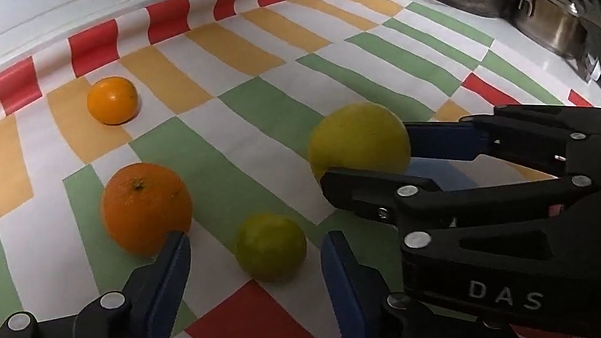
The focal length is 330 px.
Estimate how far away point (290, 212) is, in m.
0.161
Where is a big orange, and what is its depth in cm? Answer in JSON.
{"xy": [146, 208], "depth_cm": 12.6}
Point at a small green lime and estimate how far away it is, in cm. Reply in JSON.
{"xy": [271, 246], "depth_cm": 12.5}
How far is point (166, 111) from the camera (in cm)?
21.6
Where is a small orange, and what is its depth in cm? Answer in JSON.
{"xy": [112, 99], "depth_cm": 19.4}
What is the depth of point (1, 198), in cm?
16.1
